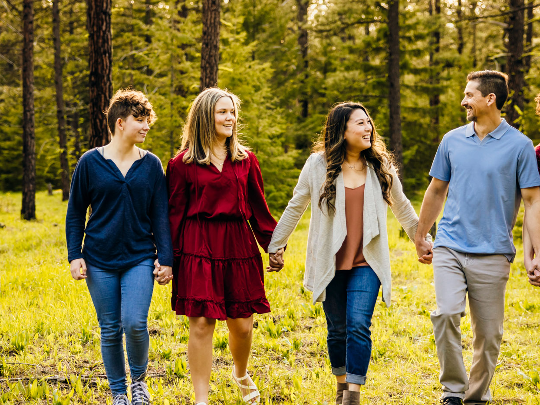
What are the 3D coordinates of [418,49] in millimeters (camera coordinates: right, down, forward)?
(5460, -5599, 20905)

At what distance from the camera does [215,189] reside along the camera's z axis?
4.24m

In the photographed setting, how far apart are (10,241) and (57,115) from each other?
11.6 m

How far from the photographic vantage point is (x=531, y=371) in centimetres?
510

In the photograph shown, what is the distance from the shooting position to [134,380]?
4382 mm

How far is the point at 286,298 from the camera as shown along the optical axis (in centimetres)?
753

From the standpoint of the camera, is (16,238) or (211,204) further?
(16,238)

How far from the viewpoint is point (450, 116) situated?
25466 mm

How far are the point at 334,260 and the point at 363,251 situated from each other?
22cm

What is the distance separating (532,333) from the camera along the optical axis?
6400mm

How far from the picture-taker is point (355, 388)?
396 centimetres

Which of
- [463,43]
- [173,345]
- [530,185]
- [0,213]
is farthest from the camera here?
[463,43]

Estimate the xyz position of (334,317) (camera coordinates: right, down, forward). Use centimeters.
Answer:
(49, 87, 421)

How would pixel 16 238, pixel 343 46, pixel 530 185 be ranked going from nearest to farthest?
pixel 530 185, pixel 16 238, pixel 343 46

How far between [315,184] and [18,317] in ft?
13.3

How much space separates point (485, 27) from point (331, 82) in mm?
13895

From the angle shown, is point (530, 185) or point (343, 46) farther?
point (343, 46)

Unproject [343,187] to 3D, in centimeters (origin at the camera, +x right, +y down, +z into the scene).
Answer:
(55, -11, 419)

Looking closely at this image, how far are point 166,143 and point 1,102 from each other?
22187 millimetres

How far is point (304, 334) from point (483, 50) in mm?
29119

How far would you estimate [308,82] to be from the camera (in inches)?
939

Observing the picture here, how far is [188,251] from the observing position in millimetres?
4199

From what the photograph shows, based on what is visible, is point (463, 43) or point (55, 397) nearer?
point (55, 397)
